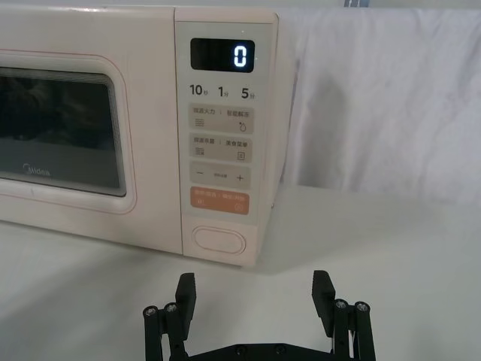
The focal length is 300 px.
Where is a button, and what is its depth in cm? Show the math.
Pixel: (219, 241)
Opposite edges: (193, 236), (245, 243)
Apparent size = √((245 - 193)² + (243 - 236)²) = 52 px
Physical size ≈ 5.5 cm
Distance = focal length × physical size / apparent size = 300 × 5.5 / 52 = 31.7 cm
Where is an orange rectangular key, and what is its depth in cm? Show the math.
Pixel: (219, 201)
Opposite edges: (190, 195), (248, 204)
Apparent size = √((248 - 190)² + (204 - 195)²) = 59 px
Physical size ≈ 5.9 cm
Distance = focal length × physical size / apparent size = 300 × 5.9 / 59 = 30.0 cm
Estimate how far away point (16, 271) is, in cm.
30.7
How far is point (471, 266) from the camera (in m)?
0.35
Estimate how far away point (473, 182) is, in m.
0.56
